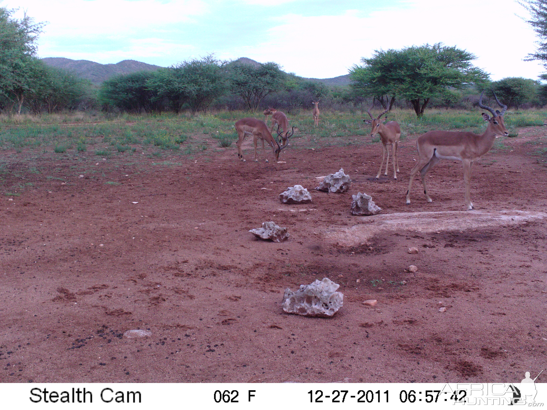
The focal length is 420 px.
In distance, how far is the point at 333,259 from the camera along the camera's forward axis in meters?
5.31

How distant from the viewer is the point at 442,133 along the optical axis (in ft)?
26.1

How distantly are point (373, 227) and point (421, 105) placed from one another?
92.2ft

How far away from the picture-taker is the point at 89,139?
15547mm

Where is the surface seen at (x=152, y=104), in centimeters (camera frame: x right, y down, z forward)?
(-958, -799, 3312)

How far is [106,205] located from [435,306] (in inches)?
237

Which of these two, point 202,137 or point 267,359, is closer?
point 267,359

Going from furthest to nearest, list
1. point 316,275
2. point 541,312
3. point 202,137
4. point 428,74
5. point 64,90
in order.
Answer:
point 64,90, point 428,74, point 202,137, point 316,275, point 541,312

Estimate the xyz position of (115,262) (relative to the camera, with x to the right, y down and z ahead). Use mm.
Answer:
(-1908, 688, 5027)

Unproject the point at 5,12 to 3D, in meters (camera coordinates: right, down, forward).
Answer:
(-7.19, -5.15, 11.17)

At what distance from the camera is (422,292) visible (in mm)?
4250

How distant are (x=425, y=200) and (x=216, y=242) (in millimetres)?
4584

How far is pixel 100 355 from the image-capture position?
10.0 feet

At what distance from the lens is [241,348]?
317 cm

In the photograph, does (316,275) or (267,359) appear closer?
(267,359)

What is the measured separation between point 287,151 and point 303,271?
10315 millimetres

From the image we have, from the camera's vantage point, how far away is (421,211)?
7.36 metres

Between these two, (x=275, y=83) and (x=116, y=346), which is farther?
(x=275, y=83)

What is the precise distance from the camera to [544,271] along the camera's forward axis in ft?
15.1

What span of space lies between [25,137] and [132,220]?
1139 centimetres

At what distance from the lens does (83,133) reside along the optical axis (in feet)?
55.2

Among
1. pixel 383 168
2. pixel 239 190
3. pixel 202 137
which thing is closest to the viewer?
pixel 239 190

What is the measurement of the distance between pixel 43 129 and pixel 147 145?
5941 millimetres
